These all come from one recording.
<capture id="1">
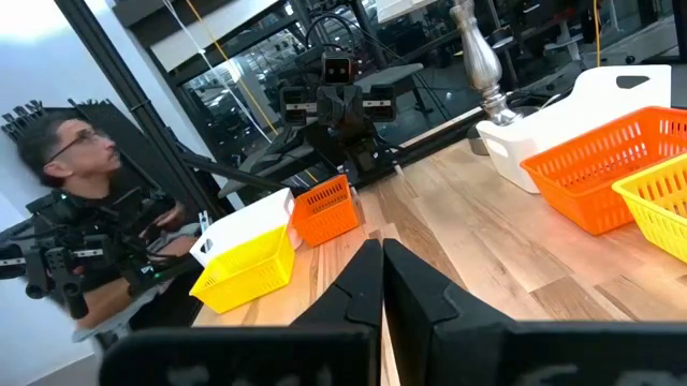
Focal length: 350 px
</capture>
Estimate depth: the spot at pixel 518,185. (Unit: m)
0.472 metres
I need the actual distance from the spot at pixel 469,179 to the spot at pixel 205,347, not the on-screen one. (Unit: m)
0.560 metres
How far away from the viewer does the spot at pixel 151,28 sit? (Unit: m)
3.299 metres
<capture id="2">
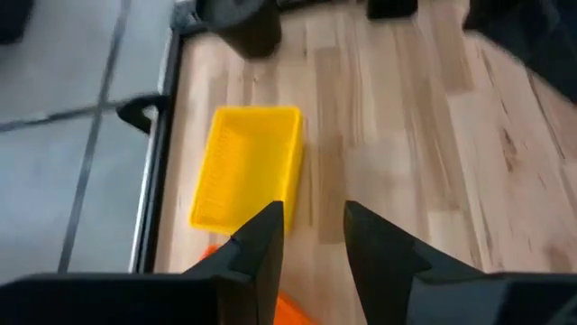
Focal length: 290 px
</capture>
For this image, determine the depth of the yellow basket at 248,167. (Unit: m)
0.399 metres
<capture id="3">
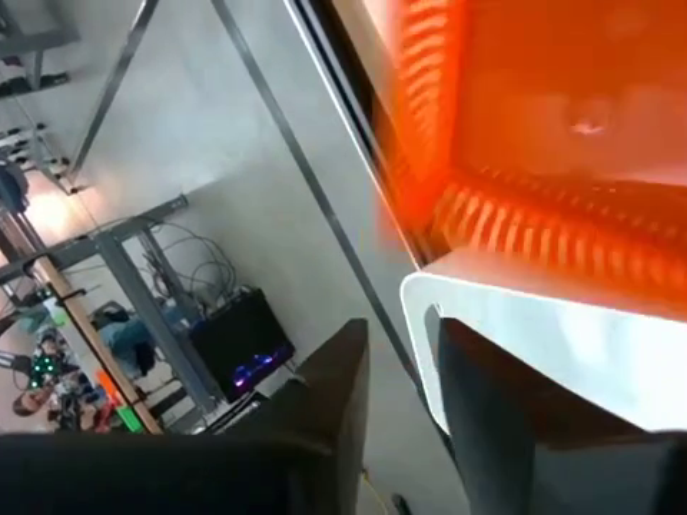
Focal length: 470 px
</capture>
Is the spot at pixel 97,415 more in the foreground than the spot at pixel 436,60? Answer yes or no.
no
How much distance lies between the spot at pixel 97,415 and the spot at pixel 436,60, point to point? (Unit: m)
3.375 metres
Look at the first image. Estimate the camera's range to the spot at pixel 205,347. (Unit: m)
0.034 metres
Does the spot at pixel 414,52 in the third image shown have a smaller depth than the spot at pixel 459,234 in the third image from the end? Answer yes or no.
yes
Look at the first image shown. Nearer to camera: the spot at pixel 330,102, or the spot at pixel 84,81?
the spot at pixel 330,102
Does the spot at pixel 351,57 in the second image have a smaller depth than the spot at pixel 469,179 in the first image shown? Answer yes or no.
yes
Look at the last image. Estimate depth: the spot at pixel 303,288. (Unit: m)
2.288 metres
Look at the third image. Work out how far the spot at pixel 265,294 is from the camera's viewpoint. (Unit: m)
2.612 metres
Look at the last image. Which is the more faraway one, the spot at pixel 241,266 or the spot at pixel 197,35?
the spot at pixel 241,266
